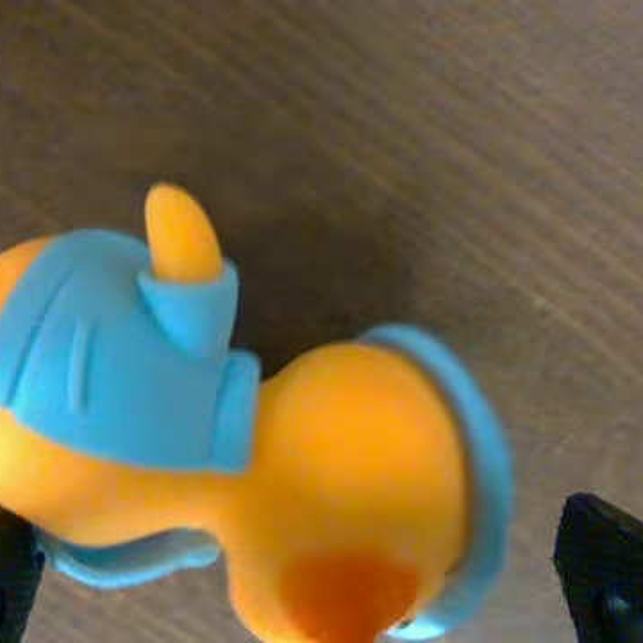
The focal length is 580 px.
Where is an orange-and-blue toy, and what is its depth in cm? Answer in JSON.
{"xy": [93, 411], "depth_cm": 8.3}
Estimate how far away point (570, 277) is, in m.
0.15
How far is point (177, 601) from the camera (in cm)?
13.0
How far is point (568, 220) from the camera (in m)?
0.15
